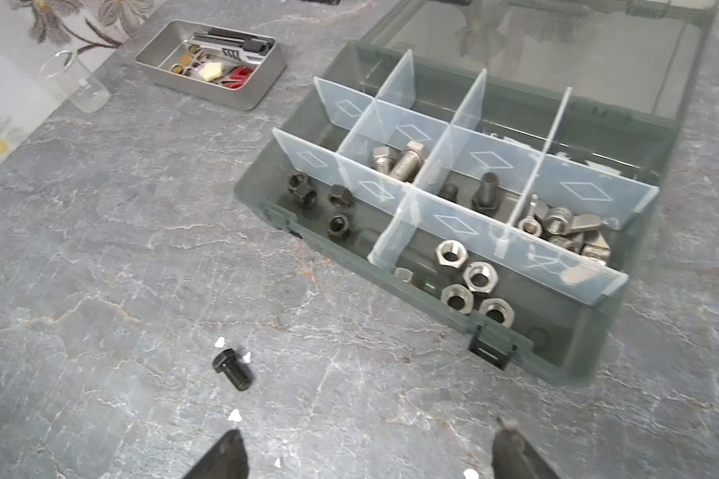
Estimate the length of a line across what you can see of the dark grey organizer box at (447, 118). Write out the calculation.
Actual span ~ 30.0 cm
Edge pixels: (325, 69), (658, 202)
Apparent span = sqrt((658 - 325)**2 + (202 - 69)**2) = 359 px
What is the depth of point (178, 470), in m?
0.266
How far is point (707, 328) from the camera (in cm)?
23.4
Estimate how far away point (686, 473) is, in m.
0.206
